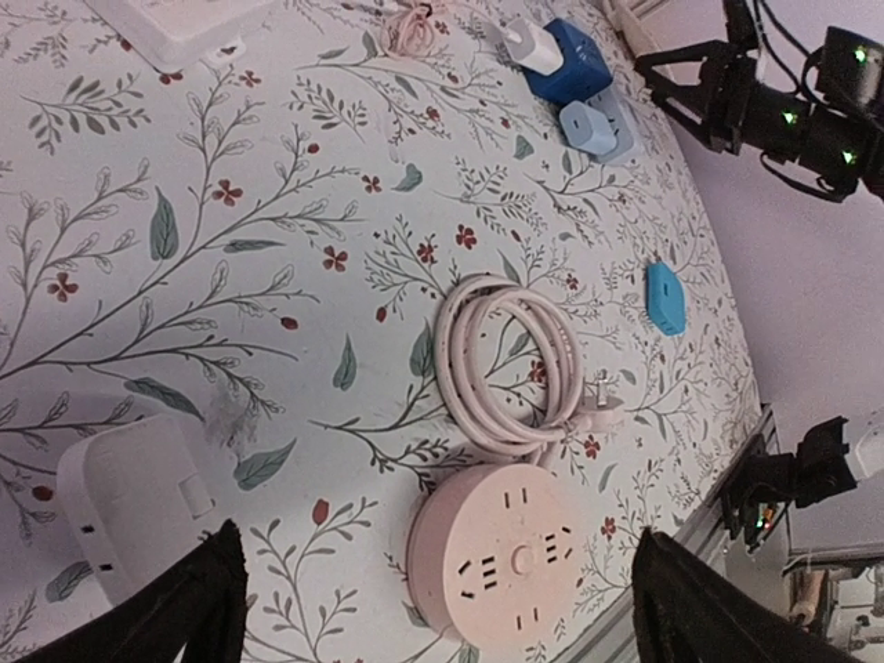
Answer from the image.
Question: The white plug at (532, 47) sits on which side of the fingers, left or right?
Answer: right

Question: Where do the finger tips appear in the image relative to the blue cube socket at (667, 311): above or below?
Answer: below

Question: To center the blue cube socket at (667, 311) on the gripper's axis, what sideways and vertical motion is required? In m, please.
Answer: 0.215 m right, then 0.076 m down

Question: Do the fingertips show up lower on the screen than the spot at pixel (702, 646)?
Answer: no

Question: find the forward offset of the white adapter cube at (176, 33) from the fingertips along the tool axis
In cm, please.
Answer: approx. 14.7 cm

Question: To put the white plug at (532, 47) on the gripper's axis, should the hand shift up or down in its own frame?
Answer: up

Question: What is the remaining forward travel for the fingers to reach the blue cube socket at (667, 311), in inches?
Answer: approx. 12.3 in

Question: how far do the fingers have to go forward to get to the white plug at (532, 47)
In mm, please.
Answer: approx. 339 mm

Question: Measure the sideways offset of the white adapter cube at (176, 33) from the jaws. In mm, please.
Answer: 123 mm left

